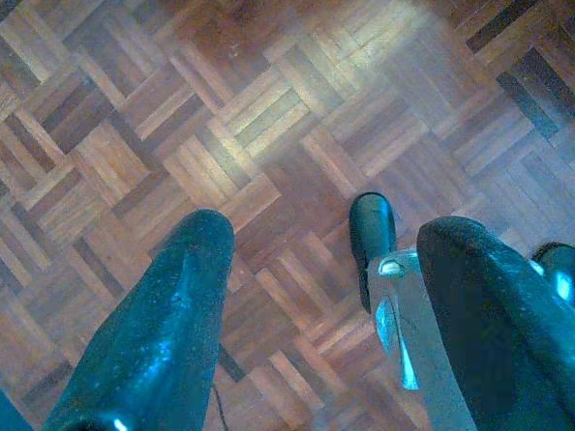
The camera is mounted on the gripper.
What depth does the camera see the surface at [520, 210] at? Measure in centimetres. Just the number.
62.6

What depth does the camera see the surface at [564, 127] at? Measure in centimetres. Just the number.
60.9

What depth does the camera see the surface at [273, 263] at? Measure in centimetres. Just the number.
68.8

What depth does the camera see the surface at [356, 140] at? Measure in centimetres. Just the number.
64.8

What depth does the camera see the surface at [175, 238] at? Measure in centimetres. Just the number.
8.2

